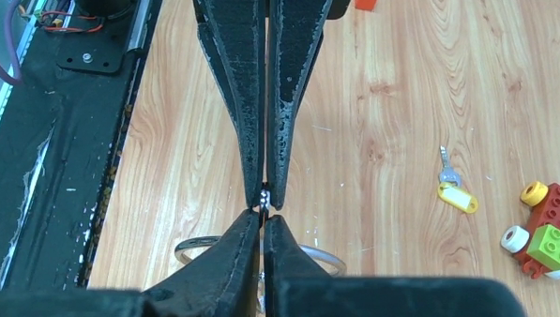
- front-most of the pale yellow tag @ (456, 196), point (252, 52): Point (252, 52).
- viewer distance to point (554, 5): 594 mm.
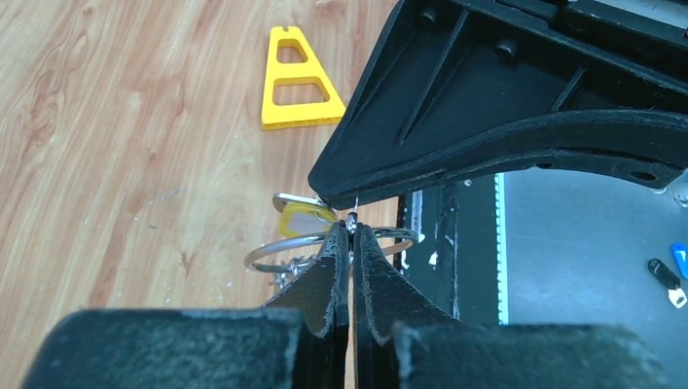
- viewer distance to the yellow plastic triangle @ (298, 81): 482 mm.
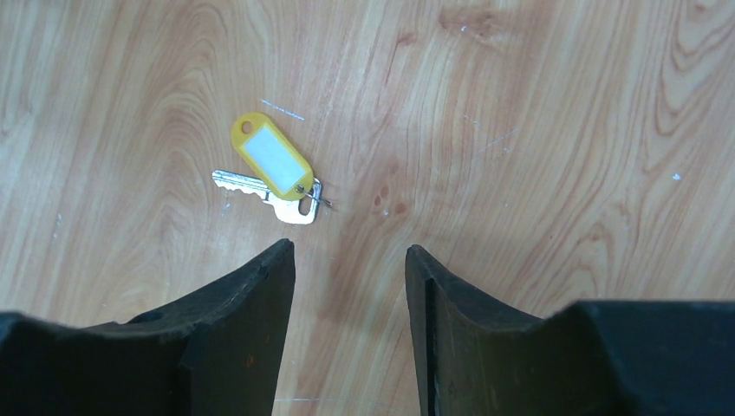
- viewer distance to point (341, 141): 176 mm.
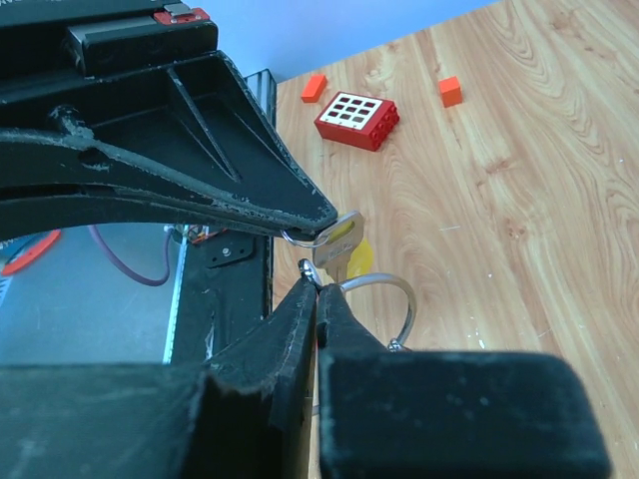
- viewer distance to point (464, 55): 603 mm.
